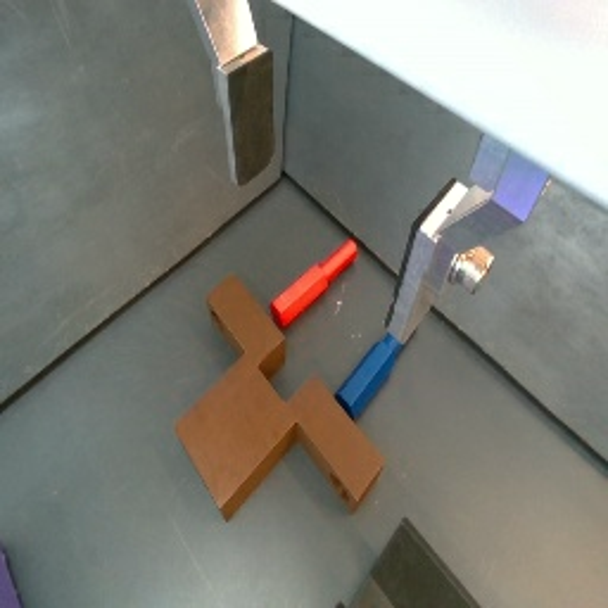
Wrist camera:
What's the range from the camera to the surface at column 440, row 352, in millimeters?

336

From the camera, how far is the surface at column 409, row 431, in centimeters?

30.3

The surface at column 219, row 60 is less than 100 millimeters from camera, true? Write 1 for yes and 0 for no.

0

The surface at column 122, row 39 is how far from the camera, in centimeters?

33.4

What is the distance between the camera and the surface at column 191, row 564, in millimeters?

258

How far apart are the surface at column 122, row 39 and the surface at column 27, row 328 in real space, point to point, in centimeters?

21.0

